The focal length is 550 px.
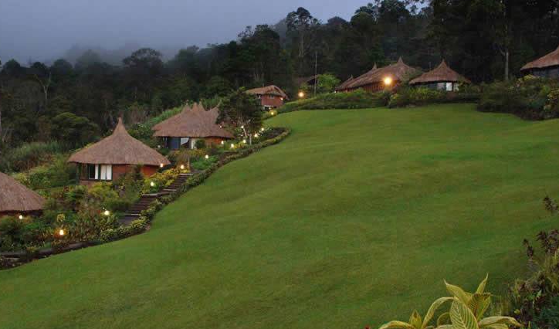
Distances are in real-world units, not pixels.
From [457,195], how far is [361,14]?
2697 inches

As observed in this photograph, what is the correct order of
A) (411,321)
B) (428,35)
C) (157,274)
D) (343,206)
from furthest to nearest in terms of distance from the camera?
1. (428,35)
2. (343,206)
3. (157,274)
4. (411,321)

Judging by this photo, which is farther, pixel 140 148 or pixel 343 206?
pixel 140 148

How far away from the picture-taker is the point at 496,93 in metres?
33.6

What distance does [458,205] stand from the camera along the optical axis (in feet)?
44.3

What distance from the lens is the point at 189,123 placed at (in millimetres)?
41341

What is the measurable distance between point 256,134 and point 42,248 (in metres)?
20.1

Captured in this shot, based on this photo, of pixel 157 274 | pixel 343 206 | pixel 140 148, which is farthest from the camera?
pixel 140 148

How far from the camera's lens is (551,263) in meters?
6.10

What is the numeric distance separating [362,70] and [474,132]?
44.2m

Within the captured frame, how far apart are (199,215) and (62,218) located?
254 inches

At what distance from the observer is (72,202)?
2545 cm

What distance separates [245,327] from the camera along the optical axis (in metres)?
8.19

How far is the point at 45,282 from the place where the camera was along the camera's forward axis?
1278 centimetres

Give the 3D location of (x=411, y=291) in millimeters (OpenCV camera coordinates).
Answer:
(1954, 1874, 8162)

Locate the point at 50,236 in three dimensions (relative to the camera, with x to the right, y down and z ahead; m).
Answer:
(-7.65, 2.41, 18.27)

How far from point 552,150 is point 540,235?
12788 millimetres

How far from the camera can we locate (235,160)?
91.6ft

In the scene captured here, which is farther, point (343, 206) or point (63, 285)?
point (343, 206)

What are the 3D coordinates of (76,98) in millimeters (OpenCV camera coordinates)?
(-25423, -8282, 68421)

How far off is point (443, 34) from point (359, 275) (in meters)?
42.1

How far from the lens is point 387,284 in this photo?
28.6 feet

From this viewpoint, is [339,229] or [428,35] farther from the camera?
[428,35]
